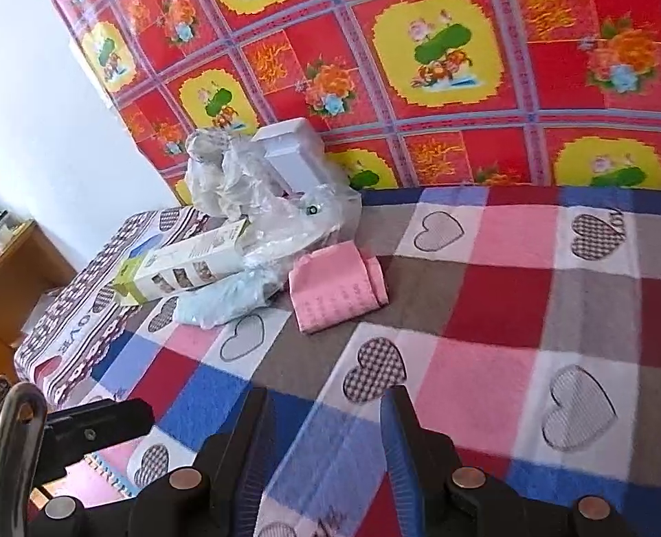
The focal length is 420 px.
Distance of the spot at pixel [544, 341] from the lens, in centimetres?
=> 26.1
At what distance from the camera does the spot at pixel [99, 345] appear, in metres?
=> 0.506
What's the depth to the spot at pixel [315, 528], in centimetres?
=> 22.9
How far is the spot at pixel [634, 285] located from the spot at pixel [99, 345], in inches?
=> 23.8
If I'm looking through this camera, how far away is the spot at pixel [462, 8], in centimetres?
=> 29.7
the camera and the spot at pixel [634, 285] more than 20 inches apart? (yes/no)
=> no
